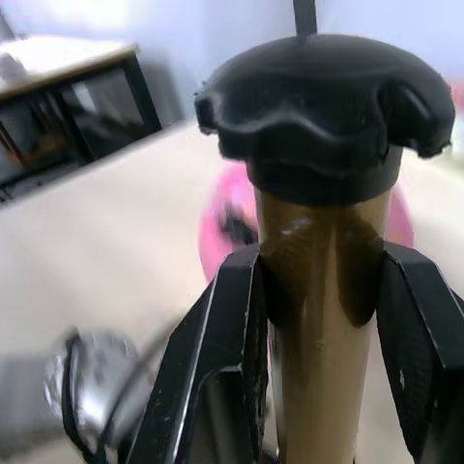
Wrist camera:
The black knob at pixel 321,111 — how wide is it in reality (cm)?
I'd put it at 4.0 cm.
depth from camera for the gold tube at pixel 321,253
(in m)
Close to 0.074 m.
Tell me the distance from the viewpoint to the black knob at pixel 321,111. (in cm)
The black knob at pixel 321,111 sits about 6.0 cm away.
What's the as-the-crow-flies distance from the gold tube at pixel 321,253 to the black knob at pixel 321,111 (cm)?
roughly 2.8 cm
